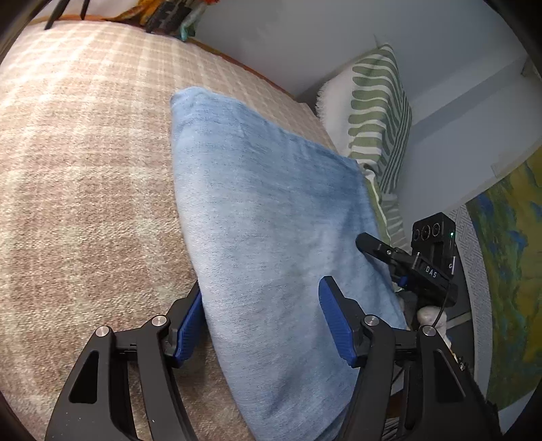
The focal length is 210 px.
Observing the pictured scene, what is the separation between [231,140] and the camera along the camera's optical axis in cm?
12.6

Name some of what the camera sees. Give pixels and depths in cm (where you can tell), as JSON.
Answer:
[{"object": "plaid beige blanket", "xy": [85, 153]}, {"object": "pants", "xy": [271, 221], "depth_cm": 12.9}]

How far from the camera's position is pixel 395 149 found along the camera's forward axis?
2.287 feet

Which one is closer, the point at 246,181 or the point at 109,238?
the point at 109,238

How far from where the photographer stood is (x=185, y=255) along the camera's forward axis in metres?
0.11

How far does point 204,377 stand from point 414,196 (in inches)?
55.27

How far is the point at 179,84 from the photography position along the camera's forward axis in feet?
0.57

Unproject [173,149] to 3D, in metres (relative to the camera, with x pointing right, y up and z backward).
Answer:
(-0.059, 0.049, -0.115)

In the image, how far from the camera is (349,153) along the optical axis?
0.50m

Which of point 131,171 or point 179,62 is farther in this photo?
point 179,62

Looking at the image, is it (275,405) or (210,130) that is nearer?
(275,405)

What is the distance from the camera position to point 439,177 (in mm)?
955

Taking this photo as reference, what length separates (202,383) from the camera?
0.08 meters

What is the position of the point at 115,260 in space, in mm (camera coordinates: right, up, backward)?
(-76, -17, -83)

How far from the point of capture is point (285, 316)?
108mm

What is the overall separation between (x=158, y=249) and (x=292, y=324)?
3.41 inches

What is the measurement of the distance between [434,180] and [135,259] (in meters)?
1.47

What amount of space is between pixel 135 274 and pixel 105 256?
18 millimetres
